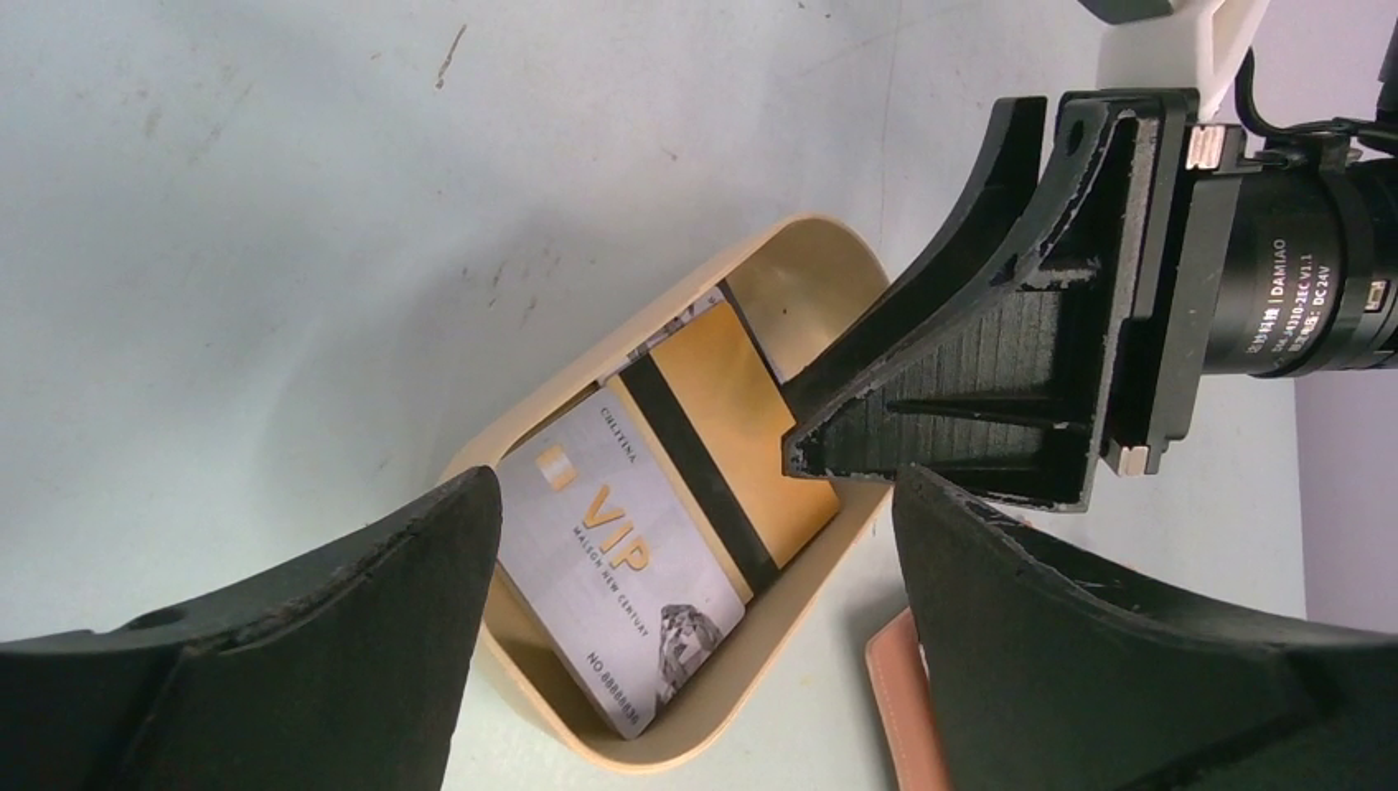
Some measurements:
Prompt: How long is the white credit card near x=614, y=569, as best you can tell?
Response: 0.085 meters.

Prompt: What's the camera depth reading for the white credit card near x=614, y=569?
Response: 0.199 meters.

